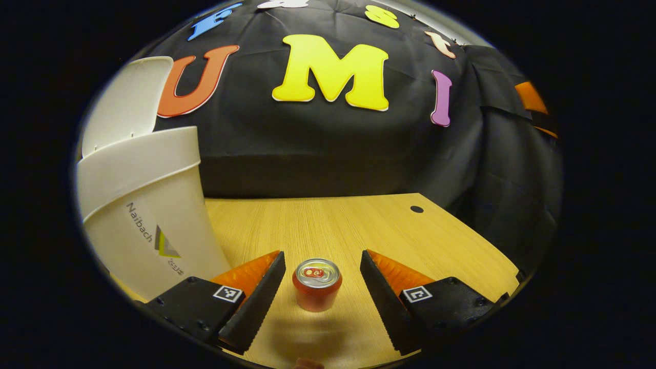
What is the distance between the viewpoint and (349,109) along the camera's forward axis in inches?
16.73

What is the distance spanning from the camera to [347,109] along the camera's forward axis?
42.4 centimetres

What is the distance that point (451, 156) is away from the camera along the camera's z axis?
1.967 ft

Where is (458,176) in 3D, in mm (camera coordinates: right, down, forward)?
(683, -68, 656)

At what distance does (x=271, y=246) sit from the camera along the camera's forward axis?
34.8 cm

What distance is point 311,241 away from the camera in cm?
38.2

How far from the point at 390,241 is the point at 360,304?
0.719ft

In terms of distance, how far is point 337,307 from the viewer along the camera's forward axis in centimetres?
20.2

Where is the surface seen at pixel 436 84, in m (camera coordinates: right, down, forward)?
(0.449, -0.484, 0.426)

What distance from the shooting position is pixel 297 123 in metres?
0.413

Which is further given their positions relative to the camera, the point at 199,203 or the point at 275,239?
the point at 275,239

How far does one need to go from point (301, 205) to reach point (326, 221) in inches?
4.59

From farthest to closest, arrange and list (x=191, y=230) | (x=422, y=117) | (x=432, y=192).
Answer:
(x=432, y=192) → (x=422, y=117) → (x=191, y=230)

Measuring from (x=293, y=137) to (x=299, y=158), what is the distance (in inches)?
2.86

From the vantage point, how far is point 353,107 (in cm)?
42.5

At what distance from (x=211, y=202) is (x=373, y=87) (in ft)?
2.279

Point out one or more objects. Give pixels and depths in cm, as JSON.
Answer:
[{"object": "square black-and-white marker", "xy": [227, 293], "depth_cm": 5.9}]
